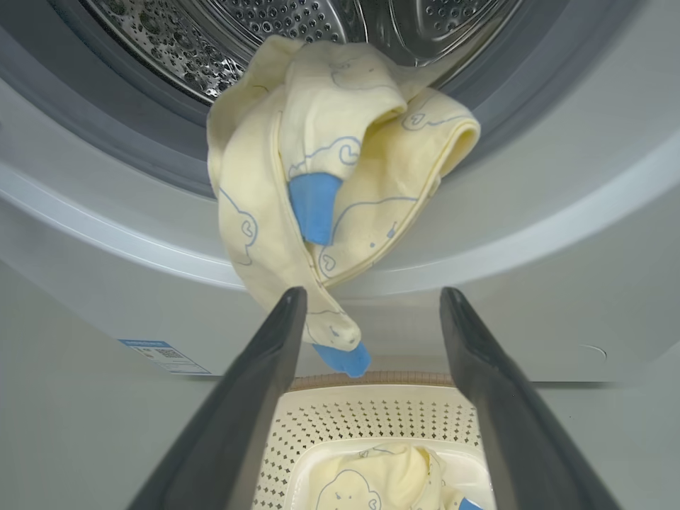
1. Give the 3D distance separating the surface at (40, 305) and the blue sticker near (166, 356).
~42.4 cm
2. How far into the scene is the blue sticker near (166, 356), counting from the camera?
~45.5 cm
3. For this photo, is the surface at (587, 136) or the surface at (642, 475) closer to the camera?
the surface at (587, 136)
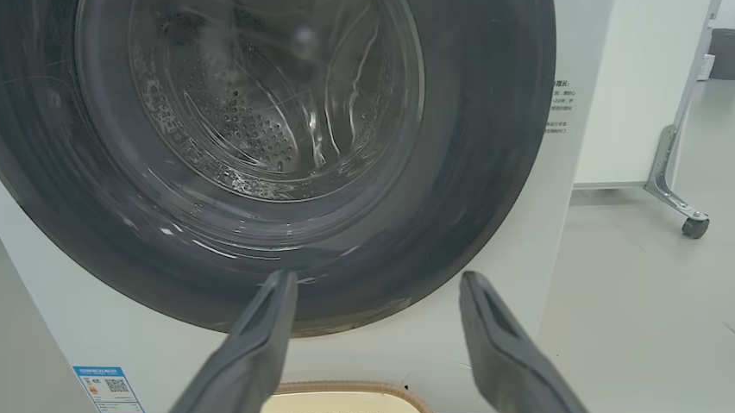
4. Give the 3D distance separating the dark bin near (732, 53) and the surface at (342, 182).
~347.4 cm
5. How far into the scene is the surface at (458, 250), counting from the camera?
~38.8 cm
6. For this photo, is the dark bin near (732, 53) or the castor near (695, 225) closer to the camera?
the castor
